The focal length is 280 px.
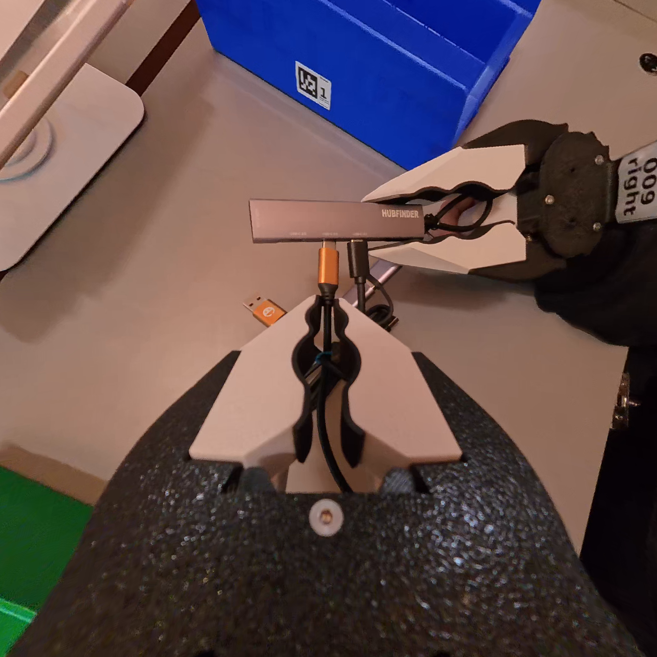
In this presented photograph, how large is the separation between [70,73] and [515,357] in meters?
0.418

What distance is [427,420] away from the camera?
0.238 feet

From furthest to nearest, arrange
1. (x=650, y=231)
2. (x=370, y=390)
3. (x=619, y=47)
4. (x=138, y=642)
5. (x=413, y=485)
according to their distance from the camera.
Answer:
(x=619, y=47), (x=650, y=231), (x=370, y=390), (x=413, y=485), (x=138, y=642)

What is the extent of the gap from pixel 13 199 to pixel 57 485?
0.837 ft

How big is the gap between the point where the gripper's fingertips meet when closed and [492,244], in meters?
0.111

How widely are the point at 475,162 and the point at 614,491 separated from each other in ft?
1.206

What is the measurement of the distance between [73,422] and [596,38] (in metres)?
0.748

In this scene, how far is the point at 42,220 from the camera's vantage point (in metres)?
0.251

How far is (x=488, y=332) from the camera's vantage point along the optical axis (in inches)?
11.15

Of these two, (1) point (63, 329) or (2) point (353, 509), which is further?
(1) point (63, 329)

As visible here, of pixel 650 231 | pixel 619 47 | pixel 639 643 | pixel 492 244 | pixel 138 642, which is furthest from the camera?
pixel 619 47

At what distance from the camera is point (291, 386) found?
8.2cm

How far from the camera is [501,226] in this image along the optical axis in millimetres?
171

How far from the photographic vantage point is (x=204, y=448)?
0.066 metres

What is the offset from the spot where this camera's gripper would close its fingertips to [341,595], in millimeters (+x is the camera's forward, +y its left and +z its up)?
(-111, -2, -54)

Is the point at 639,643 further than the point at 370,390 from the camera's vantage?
Yes

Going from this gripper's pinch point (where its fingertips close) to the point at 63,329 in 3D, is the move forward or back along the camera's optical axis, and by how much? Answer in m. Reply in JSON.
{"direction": "forward", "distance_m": 0.089}

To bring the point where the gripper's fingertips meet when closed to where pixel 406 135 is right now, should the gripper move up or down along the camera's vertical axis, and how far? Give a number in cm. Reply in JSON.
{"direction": "up", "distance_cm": 17.1}

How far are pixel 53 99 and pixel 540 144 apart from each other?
312mm

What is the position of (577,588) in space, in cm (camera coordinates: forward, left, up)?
(4.5, -4.1, -4.3)

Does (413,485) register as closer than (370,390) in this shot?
Yes

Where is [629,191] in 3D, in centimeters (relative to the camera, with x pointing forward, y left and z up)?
(16.8, -18.3, 8.3)

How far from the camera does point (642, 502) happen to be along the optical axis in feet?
0.876

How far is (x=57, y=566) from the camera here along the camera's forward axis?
15.6cm

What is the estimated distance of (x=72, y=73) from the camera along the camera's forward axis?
18.2 centimetres

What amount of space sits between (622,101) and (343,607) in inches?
23.25

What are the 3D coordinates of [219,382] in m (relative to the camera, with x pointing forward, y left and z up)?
(0.084, 0.033, -0.016)
